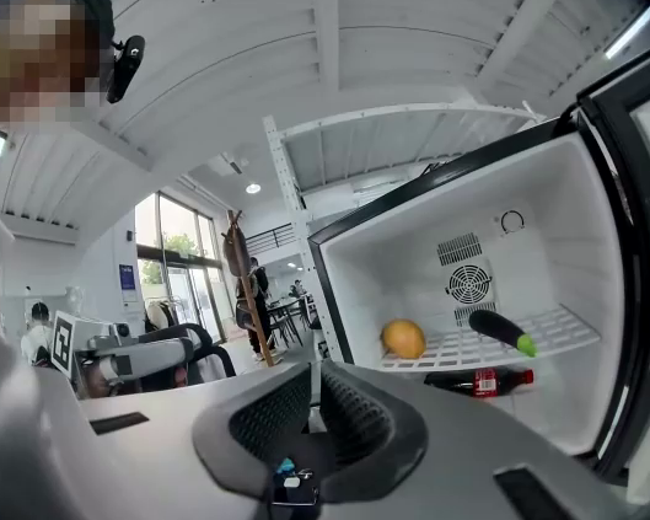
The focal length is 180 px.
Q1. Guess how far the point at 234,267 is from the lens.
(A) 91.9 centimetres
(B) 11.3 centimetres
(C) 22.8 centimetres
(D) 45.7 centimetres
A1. A

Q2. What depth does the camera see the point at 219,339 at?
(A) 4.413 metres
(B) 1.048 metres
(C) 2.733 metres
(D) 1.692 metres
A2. A

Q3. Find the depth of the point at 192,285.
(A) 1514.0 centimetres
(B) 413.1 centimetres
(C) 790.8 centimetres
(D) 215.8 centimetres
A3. B

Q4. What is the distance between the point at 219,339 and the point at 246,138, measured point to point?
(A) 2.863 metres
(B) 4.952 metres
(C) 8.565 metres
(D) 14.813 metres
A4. B

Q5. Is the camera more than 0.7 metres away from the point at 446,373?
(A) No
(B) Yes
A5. A

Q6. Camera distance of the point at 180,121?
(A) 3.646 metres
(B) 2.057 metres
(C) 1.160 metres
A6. C

